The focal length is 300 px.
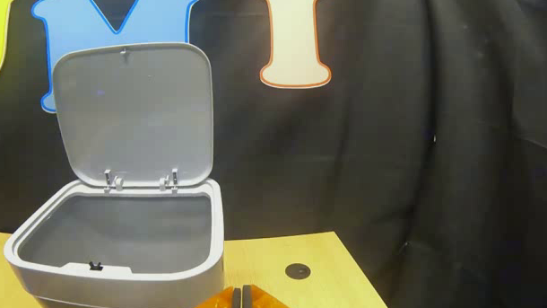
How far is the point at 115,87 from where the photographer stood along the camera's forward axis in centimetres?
29.2

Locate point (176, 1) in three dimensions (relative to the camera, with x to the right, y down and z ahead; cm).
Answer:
(-18.6, -35.4, 48.2)

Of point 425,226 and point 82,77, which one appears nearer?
point 82,77

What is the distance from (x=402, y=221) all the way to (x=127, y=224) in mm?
767

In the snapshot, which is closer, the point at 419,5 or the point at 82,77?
the point at 82,77

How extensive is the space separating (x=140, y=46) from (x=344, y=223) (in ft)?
2.27

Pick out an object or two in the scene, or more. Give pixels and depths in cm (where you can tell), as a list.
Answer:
- worktop (338, 305): 48.1 cm
- bin (123, 268)

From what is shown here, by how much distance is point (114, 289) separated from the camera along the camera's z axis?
0.17 m

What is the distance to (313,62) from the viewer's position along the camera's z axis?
23.64 inches

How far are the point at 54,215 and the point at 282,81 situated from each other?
1.663ft

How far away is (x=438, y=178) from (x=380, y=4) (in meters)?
0.52

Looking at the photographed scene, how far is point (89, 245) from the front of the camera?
0.32 meters

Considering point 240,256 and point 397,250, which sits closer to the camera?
point 240,256

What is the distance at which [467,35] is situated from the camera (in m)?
0.53

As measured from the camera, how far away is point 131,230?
35.1 cm

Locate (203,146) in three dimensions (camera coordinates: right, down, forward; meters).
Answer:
(-0.088, -0.011, 0.356)

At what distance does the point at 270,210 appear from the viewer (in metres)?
0.69

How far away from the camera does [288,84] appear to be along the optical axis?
0.60 meters
